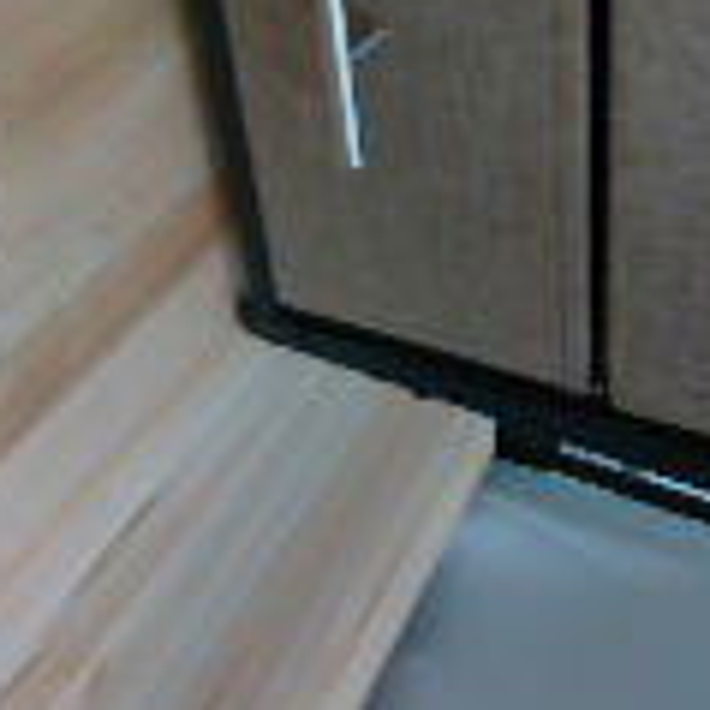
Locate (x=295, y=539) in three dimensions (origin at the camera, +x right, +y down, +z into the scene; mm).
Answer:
(-45, 104, 551)

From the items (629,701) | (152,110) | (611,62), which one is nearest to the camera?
(611,62)

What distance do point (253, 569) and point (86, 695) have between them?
13.4 cm

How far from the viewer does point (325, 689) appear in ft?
1.987

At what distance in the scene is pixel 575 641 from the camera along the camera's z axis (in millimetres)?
732

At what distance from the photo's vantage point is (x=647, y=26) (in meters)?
0.263

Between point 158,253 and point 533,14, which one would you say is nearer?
point 533,14

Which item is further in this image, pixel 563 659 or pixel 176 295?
pixel 563 659

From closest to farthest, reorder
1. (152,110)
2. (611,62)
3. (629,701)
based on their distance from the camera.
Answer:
(611,62) < (152,110) < (629,701)

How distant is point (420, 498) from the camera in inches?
27.49

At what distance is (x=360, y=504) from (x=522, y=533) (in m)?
0.282

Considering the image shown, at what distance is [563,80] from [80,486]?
284 mm

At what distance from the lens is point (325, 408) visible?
1.838 feet

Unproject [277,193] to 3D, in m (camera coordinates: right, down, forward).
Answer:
(-0.043, -0.067, 0.408)

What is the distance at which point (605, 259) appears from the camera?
1.018 feet

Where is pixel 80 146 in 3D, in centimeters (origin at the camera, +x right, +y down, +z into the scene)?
(-13.6, -7.8, 36.7)

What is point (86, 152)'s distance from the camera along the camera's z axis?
0.370 meters

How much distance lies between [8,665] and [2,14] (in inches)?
9.23

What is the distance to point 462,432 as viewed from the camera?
0.750m

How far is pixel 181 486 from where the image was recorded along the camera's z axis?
45.3cm

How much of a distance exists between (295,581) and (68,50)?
12.81 inches

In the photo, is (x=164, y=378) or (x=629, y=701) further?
(x=629, y=701)

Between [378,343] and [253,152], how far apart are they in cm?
10.5
